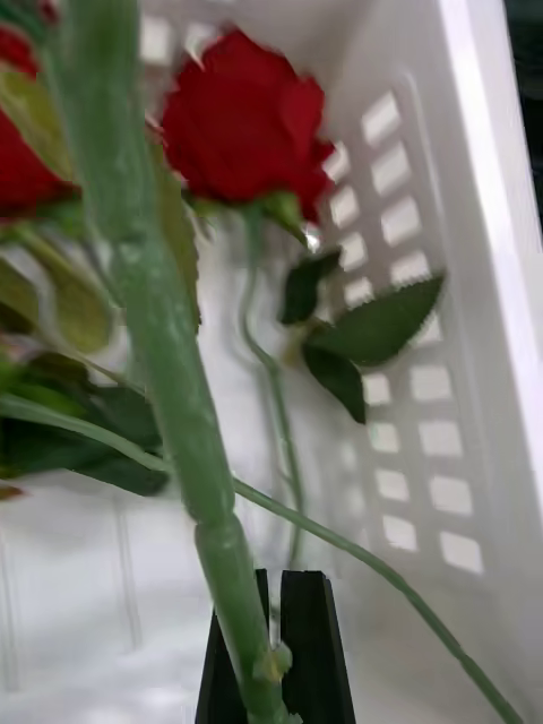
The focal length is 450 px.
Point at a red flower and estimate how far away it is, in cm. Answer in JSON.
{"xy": [243, 119], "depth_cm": 18.2}
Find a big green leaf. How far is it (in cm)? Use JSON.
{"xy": [339, 378], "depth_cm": 22.6}
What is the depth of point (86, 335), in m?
0.188
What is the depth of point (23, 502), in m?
0.192
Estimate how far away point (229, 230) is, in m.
0.238
